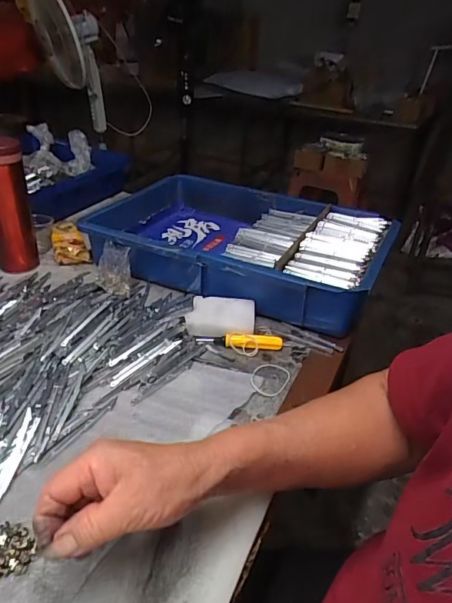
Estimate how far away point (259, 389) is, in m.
0.499
